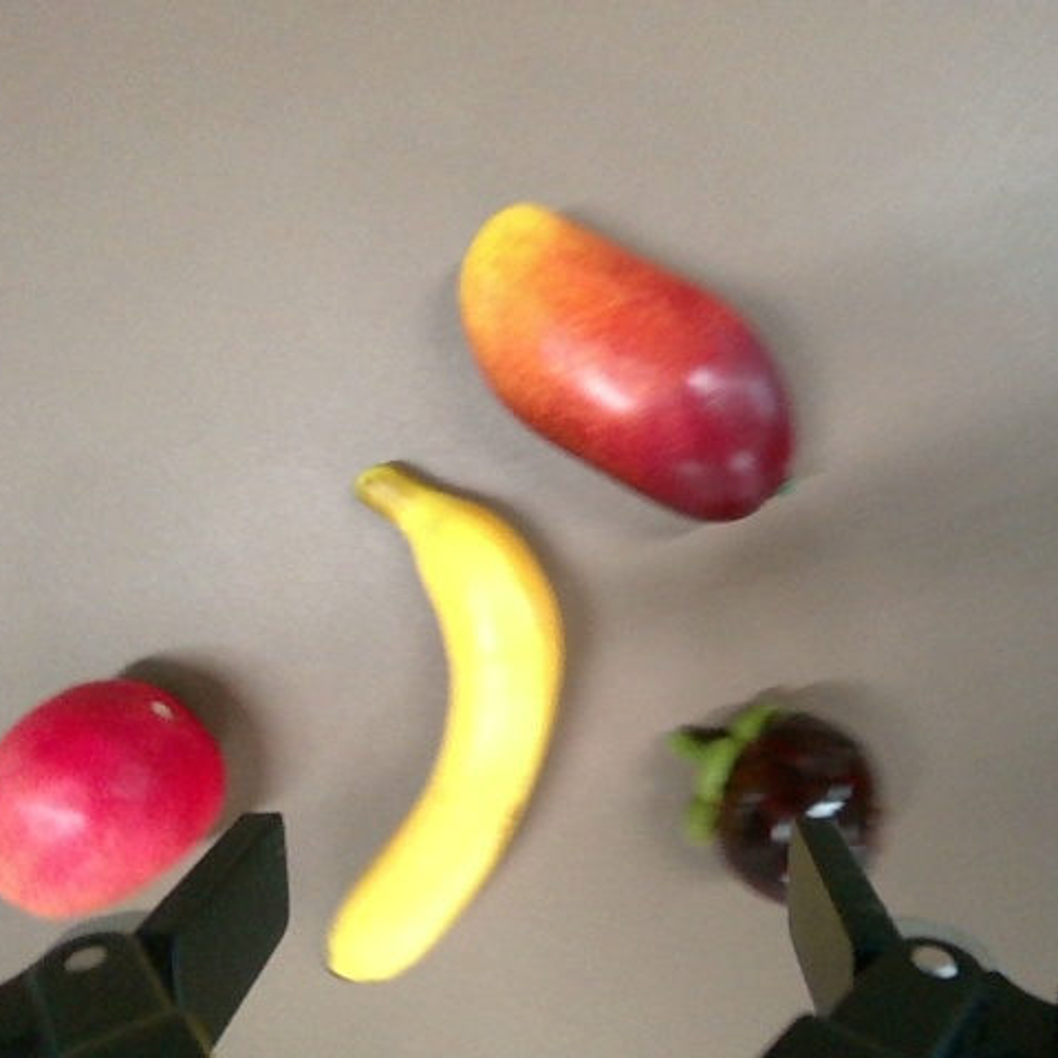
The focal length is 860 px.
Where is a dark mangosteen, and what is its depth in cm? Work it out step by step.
Position in the image: (794, 796)
Endpoints: (690, 829), (870, 762)
Size in the image = sqrt((870 - 690)^2 + (829 - 762)^2) = 192 px
Real size ≈ 6.5 cm
Distance from the camera = focal length * real size / size in the image = 860 * 6.5 / 192 = 29.1 cm
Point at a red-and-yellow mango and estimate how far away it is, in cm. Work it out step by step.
Position in the image: (629, 364)
Endpoints: (461, 268), (791, 462)
Size in the image = sqrt((791 - 461)^2 + (462 - 268)^2) = 383 px
Real size ≈ 11.7 cm
Distance from the camera = focal length * real size / size in the image = 860 * 11.7 / 383 = 26.3 cm
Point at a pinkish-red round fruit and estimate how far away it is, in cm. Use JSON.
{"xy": [89, 796], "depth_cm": 27.0}
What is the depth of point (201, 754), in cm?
30.2
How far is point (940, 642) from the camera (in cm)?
30.4
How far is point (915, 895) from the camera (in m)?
0.319
